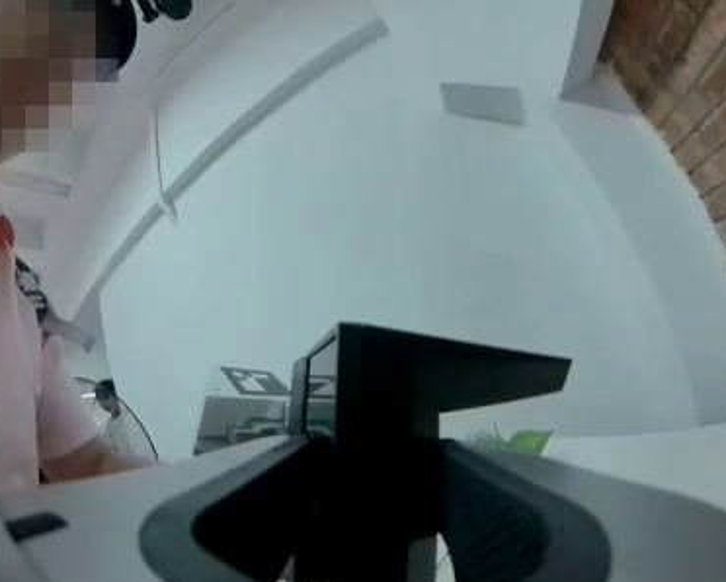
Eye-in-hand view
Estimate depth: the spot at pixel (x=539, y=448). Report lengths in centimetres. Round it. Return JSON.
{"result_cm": 39}
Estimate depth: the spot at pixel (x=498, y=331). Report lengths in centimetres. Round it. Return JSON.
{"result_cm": 70}
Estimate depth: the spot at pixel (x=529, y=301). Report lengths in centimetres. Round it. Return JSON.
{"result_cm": 68}
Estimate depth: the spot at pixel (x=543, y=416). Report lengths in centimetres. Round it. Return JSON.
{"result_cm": 63}
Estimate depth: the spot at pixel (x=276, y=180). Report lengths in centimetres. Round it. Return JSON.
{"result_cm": 102}
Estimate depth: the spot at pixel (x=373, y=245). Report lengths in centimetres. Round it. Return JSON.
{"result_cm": 85}
